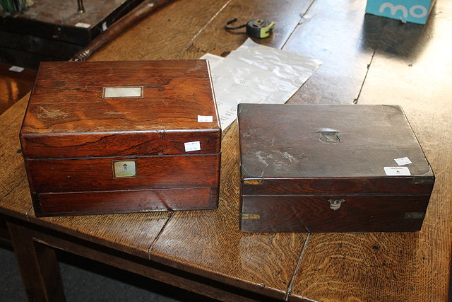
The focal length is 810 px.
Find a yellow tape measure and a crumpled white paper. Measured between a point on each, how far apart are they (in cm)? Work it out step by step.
Yellow tape measure: pixel (254, 27), depth ≈ 167.9 cm
Crumpled white paper: pixel (256, 76), depth ≈ 155.3 cm
Difference across the image ≈ 11.3 cm
Depth difference = 167.9 - 155.3 = 12.6 cm
Distance = √(difference across the image² + depth difference²) = √(11.3² + 12.6²) = 16.9 cm
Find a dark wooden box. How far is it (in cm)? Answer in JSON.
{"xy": [121, 138], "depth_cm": 115.4}
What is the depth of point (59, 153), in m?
1.16
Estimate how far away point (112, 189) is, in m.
1.21
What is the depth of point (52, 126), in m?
1.15
